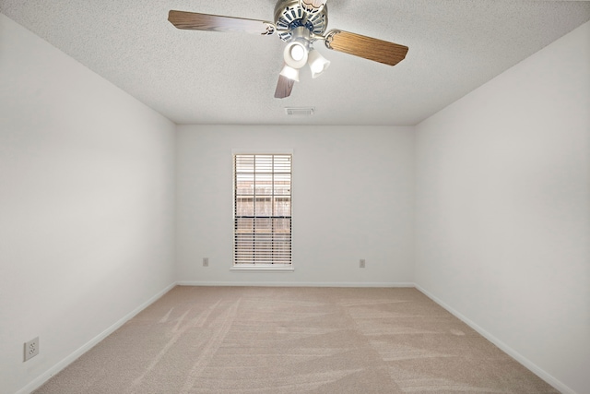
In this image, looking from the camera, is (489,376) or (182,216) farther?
(182,216)

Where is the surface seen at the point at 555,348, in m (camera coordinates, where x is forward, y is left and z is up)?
(2.07, -1.91, -1.11)

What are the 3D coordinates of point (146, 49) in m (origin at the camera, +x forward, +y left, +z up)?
(2.18, 1.15, 1.14)

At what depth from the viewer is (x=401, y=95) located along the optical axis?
313 centimetres

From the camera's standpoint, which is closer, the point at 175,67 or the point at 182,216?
the point at 175,67

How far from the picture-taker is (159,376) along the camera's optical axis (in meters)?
2.19

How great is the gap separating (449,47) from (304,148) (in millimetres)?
2544

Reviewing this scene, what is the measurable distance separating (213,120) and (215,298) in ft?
8.32

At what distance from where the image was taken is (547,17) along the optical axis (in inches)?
70.7

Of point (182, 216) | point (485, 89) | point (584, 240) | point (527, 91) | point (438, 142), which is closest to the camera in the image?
point (584, 240)

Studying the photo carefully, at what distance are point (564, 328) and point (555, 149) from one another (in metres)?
1.29

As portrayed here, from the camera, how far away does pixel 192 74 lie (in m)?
2.61

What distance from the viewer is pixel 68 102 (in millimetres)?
2348

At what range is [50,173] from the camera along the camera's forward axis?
2.17m

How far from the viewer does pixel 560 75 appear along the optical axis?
2.05 metres

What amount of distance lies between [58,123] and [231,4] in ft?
5.56

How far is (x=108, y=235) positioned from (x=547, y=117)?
399cm

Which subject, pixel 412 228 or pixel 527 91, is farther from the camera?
pixel 412 228

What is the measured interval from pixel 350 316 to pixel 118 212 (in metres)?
2.82

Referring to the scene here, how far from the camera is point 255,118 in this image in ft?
13.3

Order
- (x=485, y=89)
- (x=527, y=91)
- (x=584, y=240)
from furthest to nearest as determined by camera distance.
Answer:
(x=485, y=89)
(x=527, y=91)
(x=584, y=240)

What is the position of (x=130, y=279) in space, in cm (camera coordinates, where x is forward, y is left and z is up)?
(323, 188, -94)

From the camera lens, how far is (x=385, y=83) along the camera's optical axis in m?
2.81
